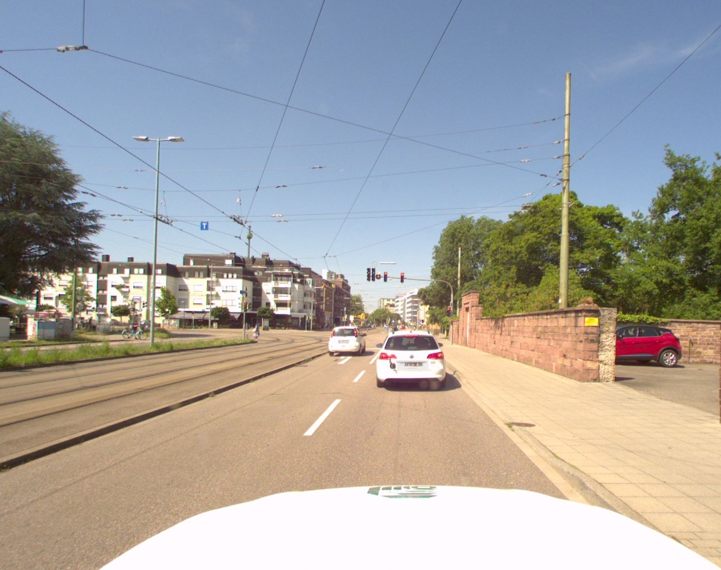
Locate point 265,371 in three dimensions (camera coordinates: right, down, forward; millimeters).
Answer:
(-3101, 2894, 14277)

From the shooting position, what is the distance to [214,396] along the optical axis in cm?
973

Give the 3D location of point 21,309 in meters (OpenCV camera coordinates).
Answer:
(-25.41, 2.02, 34.34)

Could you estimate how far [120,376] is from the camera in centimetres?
1222

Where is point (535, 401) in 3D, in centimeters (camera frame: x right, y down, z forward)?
(353, 230, 801)

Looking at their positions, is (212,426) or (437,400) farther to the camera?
(437,400)

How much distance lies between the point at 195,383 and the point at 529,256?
89.5 feet

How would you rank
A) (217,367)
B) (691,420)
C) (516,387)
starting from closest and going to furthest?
(691,420)
(516,387)
(217,367)

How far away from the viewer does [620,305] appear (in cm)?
4194

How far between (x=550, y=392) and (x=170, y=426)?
7583 millimetres

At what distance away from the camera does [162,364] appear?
627 inches

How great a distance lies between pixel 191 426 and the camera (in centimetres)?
675

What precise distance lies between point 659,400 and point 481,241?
38.1m

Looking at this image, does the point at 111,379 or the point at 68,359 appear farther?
the point at 68,359

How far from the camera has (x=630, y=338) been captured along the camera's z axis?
15542 millimetres

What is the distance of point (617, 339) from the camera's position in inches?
612

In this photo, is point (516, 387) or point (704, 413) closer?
point (704, 413)

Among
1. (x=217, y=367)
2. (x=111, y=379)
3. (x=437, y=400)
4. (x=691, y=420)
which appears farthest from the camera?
(x=217, y=367)

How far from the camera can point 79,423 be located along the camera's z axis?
6.72 meters

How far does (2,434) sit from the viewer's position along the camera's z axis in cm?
603

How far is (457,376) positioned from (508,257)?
2438 cm

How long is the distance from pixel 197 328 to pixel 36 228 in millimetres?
45365

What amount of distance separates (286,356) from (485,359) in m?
9.58
